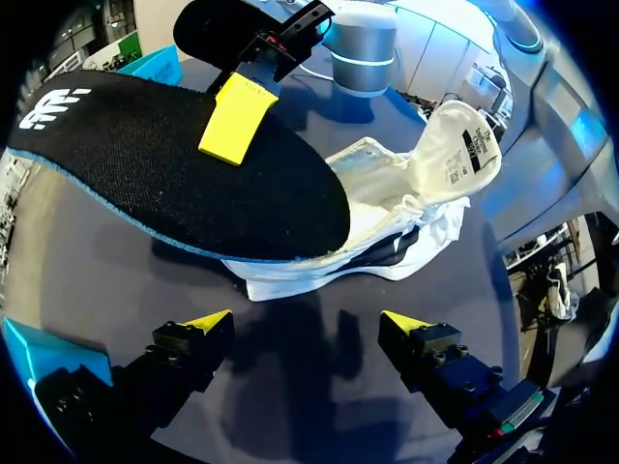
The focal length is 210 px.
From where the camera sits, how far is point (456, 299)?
0.688 feet

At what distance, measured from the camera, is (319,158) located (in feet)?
0.434

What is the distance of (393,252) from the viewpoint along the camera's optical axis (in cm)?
16.4

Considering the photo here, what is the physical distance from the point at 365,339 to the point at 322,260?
119 millimetres

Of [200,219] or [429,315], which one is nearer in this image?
[200,219]

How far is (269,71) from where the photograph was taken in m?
0.081

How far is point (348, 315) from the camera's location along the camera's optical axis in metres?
0.195

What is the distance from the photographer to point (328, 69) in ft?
1.502

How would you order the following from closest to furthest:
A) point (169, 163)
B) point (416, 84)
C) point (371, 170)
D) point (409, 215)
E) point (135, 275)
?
1. point (169, 163)
2. point (409, 215)
3. point (371, 170)
4. point (135, 275)
5. point (416, 84)

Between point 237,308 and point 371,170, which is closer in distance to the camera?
point 371,170

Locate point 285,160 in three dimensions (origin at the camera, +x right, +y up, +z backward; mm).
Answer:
(-12, 42, -107)

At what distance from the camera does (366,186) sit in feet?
0.591

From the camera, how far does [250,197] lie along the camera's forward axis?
0.278ft

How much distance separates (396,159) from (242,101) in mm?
125

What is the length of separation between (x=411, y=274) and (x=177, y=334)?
0.235 m

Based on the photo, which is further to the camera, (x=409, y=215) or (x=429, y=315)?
(x=429, y=315)

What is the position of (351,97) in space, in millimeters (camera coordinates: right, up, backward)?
(100, 320, -381)

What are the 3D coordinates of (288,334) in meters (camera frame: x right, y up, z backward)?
(-0.019, -0.095, -0.182)

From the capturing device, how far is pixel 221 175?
0.251 ft

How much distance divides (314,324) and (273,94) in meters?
0.191

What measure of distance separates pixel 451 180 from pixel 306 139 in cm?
23.4

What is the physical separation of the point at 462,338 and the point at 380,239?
0.213 m

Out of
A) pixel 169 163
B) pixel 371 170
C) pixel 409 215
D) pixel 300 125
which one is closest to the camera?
pixel 169 163
